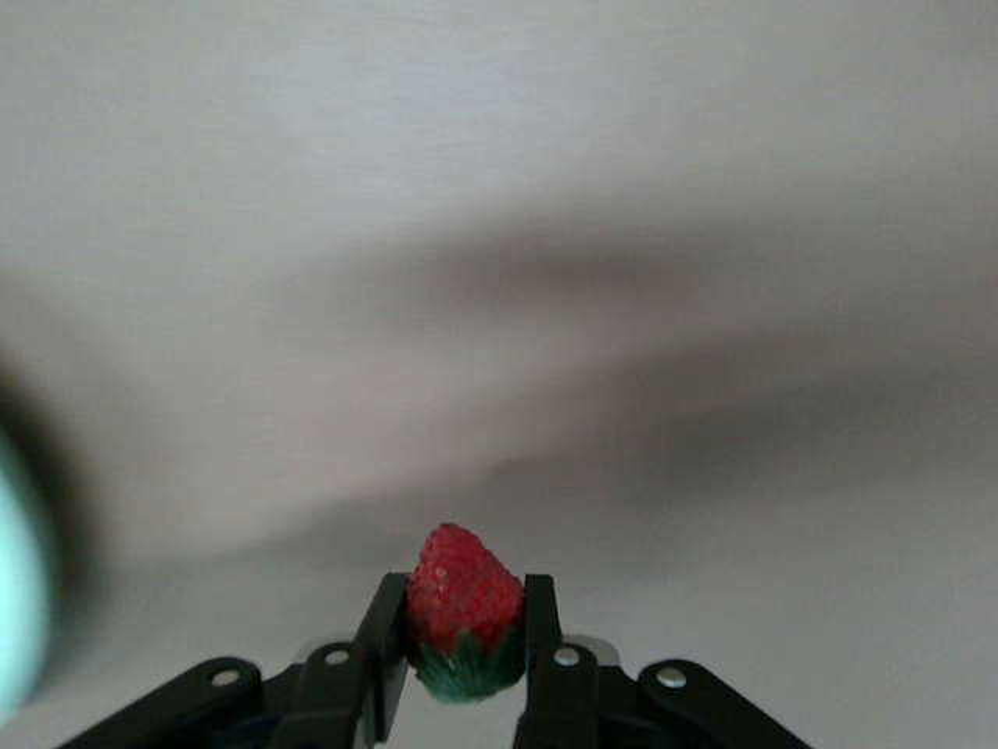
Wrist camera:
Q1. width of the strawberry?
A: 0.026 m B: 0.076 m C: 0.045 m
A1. A

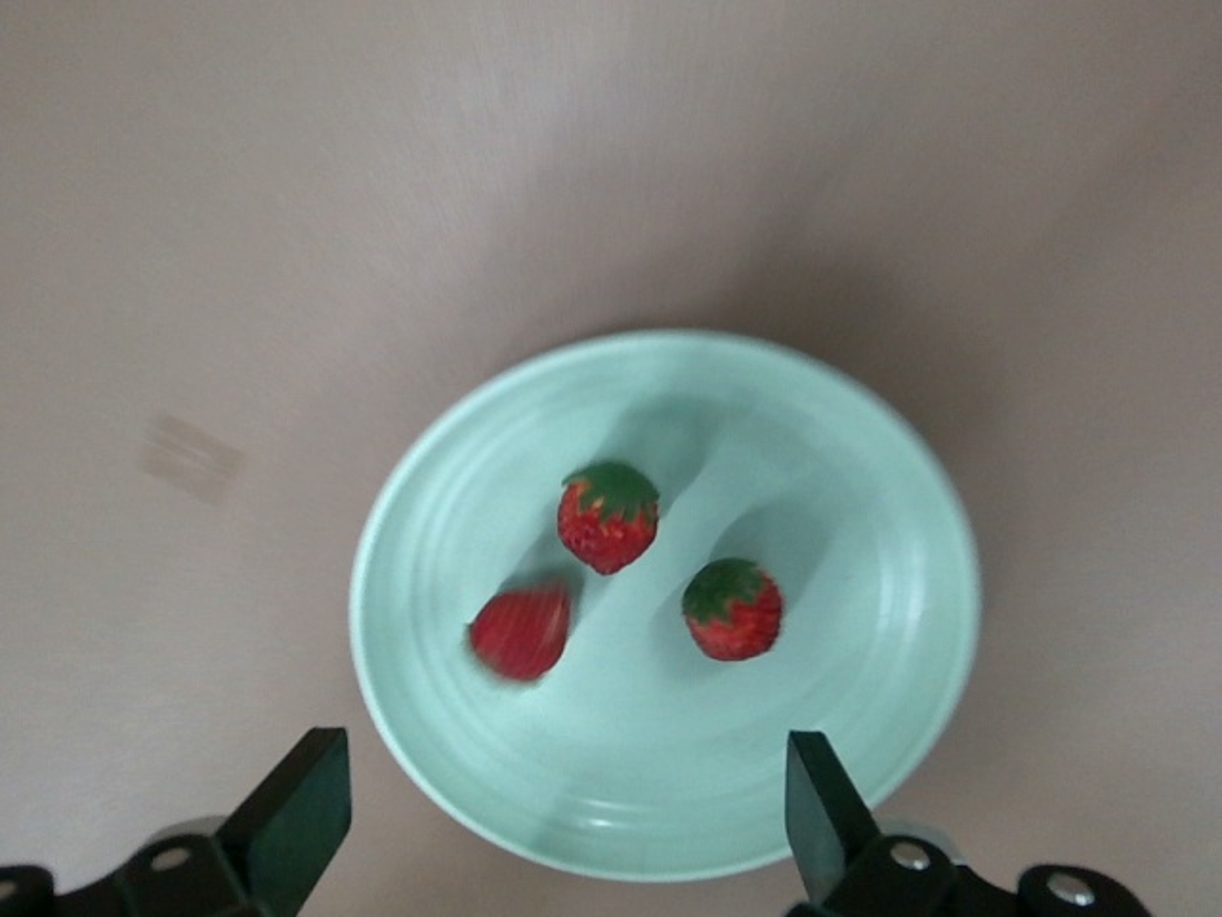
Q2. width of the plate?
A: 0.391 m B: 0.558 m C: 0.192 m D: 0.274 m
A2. C

